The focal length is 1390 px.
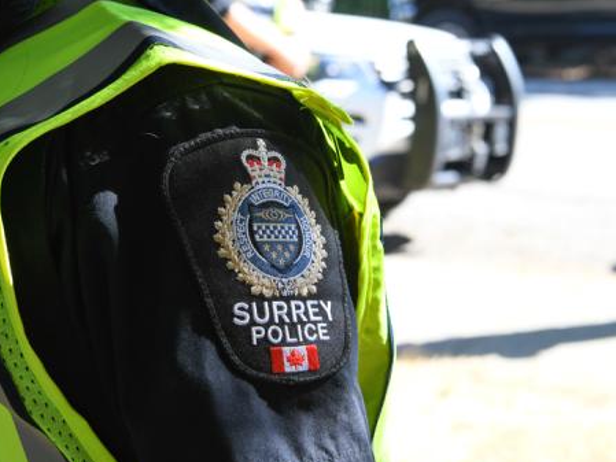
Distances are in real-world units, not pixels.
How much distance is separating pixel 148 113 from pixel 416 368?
4.01 meters

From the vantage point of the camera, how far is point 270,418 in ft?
3.02

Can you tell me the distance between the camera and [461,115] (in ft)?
23.5

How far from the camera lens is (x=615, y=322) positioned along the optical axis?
20.9 ft

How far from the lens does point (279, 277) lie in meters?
0.94

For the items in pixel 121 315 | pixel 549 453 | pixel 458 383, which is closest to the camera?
pixel 121 315

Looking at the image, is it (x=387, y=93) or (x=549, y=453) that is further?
(x=387, y=93)

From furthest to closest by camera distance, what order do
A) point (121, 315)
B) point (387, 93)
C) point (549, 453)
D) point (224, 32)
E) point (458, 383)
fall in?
1. point (387, 93)
2. point (458, 383)
3. point (549, 453)
4. point (224, 32)
5. point (121, 315)

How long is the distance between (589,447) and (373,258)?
9.71 ft

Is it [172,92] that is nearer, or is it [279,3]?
[172,92]

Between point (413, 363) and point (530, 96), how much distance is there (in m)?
10.7

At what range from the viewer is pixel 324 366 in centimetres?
95

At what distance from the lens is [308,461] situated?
936mm

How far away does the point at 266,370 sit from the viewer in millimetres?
921

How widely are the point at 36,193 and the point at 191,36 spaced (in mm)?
173

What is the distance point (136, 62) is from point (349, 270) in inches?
8.5

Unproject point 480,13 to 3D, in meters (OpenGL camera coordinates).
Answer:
(2.32, 2.93, -18.64)

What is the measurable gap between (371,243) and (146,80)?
207 mm

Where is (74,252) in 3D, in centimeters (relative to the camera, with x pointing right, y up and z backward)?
(-16, -1, -93)

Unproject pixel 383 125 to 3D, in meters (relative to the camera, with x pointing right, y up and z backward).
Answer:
(0.40, 0.56, -7.30)

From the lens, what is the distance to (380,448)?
3.60ft

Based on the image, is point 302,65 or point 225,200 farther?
point 302,65

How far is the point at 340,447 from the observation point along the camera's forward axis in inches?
37.6
